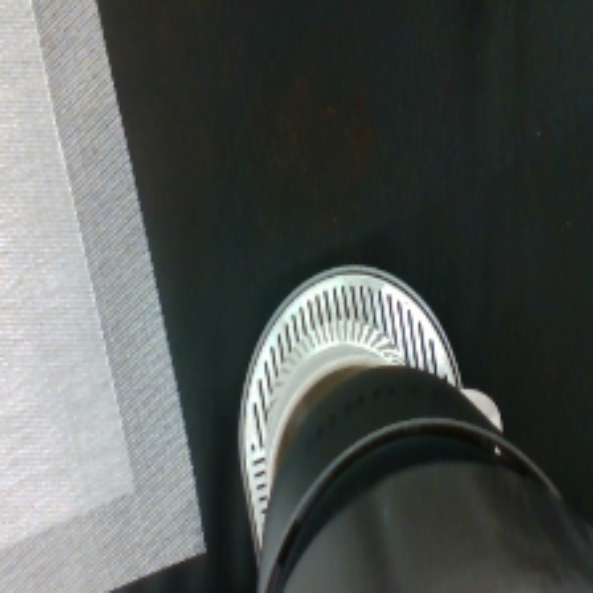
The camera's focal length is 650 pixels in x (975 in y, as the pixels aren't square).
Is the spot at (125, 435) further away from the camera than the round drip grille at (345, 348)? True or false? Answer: True.
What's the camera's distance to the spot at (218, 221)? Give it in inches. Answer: 17.5 in.
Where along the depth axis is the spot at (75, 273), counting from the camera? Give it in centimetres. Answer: 44.6 cm.
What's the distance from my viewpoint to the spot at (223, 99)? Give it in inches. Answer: 17.3 in.
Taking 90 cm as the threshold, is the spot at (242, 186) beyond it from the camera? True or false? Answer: False.
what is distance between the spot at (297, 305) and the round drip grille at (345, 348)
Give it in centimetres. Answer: 4.7 cm.
